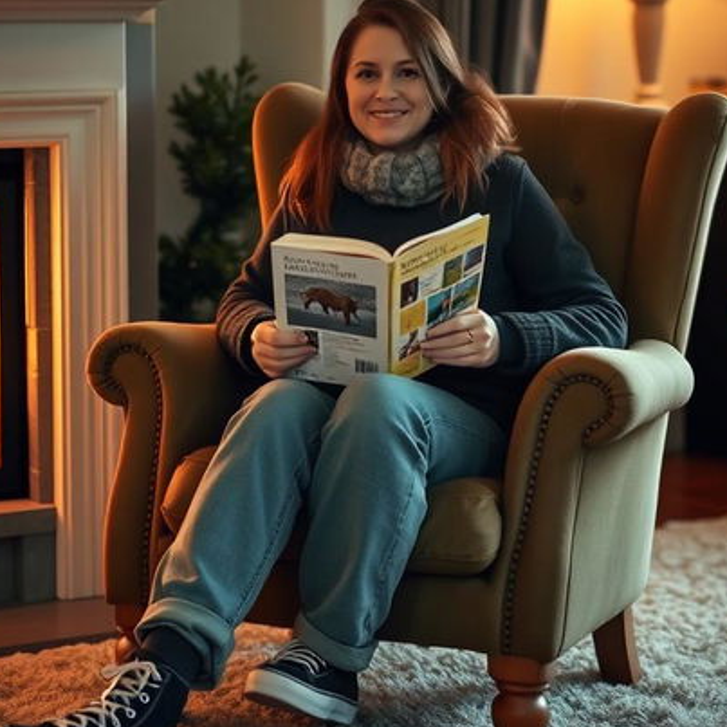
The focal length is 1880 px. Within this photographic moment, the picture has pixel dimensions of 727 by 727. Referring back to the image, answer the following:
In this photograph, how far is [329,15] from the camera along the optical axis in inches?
159

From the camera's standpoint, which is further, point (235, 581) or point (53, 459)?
point (53, 459)

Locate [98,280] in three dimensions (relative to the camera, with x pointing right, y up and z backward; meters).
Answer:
(-0.48, 0.15, -3.41)

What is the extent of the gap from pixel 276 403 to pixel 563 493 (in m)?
0.41

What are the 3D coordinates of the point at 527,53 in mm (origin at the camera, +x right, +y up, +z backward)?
(370, 700, -4228)

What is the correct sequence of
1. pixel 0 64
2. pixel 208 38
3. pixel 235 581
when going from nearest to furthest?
pixel 235 581 < pixel 0 64 < pixel 208 38

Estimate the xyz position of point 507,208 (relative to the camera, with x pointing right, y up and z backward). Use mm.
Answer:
(216, 233, -2817)

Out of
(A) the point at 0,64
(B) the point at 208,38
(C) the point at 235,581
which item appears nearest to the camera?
(C) the point at 235,581

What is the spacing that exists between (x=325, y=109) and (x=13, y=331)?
33.5 inches

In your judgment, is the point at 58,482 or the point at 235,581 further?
the point at 58,482

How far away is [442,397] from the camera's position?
8.71 ft

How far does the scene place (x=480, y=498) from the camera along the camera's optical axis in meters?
2.54

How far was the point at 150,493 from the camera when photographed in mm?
2779

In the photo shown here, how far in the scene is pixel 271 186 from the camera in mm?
3162

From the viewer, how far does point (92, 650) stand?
3.13 meters

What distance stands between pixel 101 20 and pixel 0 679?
1178 mm

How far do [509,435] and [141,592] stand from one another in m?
0.59

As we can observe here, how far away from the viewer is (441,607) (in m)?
2.56

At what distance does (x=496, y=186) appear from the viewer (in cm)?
283

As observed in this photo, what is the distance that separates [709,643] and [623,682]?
0.29 meters

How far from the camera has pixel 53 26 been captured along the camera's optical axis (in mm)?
3317

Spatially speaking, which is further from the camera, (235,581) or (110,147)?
(110,147)

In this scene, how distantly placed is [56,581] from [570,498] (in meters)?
1.29
